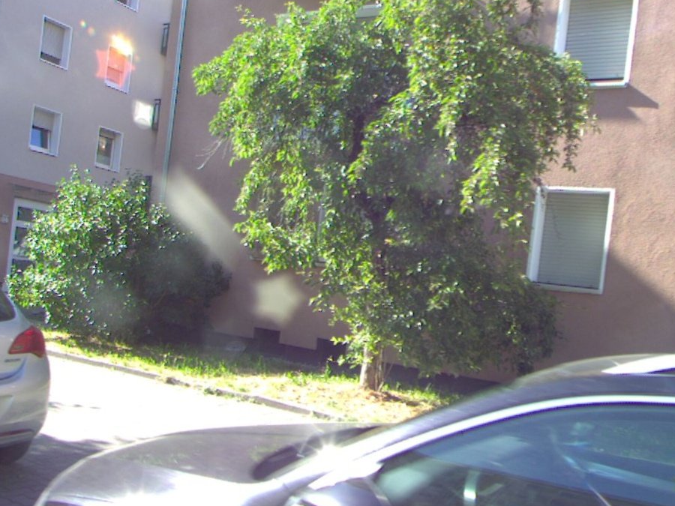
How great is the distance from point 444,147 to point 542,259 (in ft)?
11.7

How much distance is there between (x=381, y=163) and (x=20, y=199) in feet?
64.3

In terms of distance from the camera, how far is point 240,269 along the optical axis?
528 inches

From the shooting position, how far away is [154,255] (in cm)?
1201

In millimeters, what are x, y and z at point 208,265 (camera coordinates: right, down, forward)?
(-2392, 241, 13888)

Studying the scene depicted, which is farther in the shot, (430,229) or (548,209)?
(548,209)

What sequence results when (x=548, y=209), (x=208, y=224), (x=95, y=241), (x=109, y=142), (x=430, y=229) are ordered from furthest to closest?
1. (x=109, y=142)
2. (x=208, y=224)
3. (x=95, y=241)
4. (x=548, y=209)
5. (x=430, y=229)

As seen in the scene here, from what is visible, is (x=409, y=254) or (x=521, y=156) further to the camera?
(x=409, y=254)

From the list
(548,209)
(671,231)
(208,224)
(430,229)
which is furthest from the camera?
(208,224)

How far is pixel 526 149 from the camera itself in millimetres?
7448

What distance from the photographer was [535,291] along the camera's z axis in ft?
28.7

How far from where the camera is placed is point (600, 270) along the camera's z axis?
33.8 ft

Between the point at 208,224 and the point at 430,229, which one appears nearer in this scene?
the point at 430,229

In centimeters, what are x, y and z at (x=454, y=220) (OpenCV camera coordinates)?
(139, -36, 867)

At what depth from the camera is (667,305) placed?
31.1ft

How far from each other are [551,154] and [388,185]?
187cm

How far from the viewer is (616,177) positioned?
10.0 metres

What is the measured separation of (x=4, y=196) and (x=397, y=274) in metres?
18.4

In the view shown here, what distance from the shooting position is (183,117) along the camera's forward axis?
14.6 metres

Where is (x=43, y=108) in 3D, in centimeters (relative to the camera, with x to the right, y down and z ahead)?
(-957, -450, 2491)

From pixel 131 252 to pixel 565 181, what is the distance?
7685mm

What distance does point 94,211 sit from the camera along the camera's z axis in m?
12.2

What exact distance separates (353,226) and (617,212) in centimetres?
361
